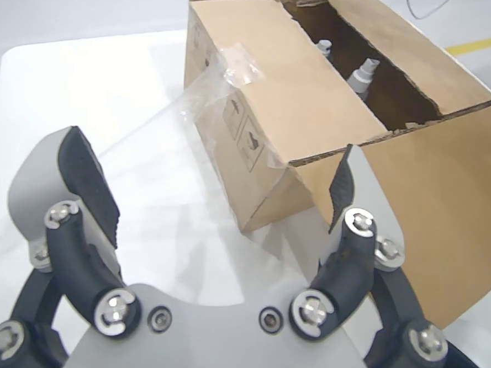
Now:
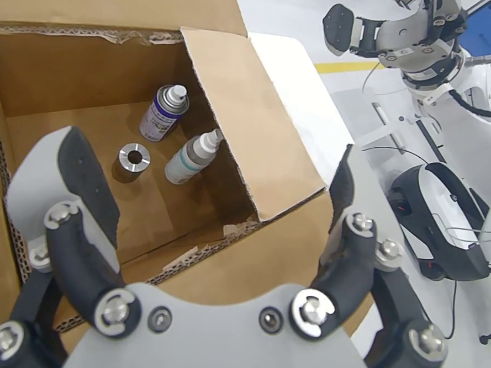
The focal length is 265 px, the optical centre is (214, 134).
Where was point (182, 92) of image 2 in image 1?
[328, 44]
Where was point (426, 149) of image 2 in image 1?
out of view
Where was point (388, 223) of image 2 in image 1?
on the gripper
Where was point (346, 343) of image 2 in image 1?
on the gripper
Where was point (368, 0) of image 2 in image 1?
out of view
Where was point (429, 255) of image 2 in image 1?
out of view
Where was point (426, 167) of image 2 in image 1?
out of view
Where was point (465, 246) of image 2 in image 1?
out of view
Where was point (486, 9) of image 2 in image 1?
out of view
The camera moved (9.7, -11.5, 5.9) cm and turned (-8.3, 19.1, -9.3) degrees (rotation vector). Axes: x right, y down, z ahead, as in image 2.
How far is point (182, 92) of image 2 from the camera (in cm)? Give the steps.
In image 1: (328, 44)
Lens distortion: small
Without the rotation = (328, 44) rotated by (8.3, -19.1, 9.3) degrees = (252, 22)
Shift in x = 252 - 182 = 70 px
Pixels from centre = 252 - 214 = 38 px
Depth = (focal length * move right - pixels from centre * move ahead) / shift = (265 * 9.7 - 38 * 5.9) / 70 = (2570.5 - 224.2) / 70 = 2346.3 / 70 = 33.5 cm
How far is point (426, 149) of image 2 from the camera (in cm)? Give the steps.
In image 1: out of view, so can't triangulate
Estimated depth ~ 231.0 cm
